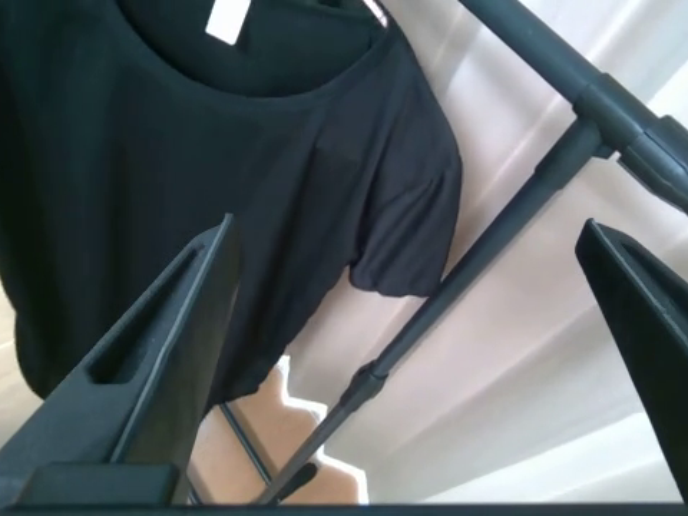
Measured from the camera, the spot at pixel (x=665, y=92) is 41.0 cm away.
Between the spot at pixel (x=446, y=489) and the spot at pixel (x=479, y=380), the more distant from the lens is the spot at pixel (x=446, y=489).
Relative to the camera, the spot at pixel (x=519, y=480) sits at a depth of 78.1 cm.
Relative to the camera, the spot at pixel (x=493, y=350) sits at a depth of 75.2 cm.
